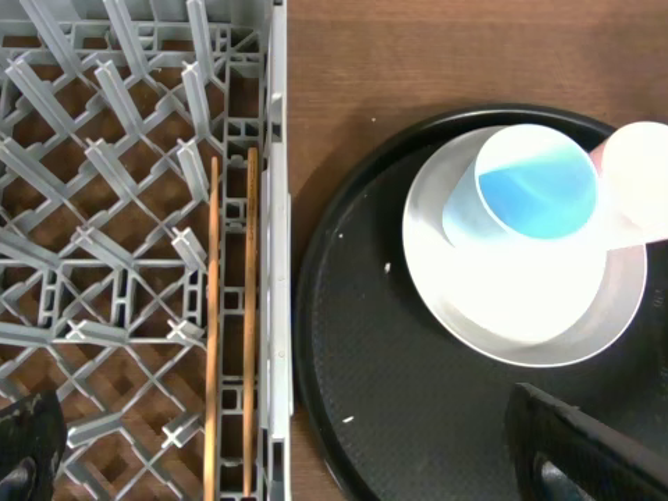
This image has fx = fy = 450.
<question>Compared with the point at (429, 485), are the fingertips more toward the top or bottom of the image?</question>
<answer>Top</answer>
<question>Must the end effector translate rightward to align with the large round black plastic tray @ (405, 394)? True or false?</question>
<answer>True</answer>
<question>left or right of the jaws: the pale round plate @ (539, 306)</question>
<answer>right</answer>
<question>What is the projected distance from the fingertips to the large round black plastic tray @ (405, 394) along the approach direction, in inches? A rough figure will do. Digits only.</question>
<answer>7</answer>
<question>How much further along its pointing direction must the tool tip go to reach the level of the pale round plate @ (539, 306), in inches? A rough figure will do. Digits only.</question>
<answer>9</answer>
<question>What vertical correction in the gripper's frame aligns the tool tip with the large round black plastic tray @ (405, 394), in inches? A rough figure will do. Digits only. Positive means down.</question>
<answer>6</answer>
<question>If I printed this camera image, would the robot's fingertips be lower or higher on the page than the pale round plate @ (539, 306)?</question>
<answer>Lower</answer>
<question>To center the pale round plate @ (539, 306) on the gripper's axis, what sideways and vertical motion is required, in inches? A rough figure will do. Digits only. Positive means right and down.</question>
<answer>8, 5</answer>
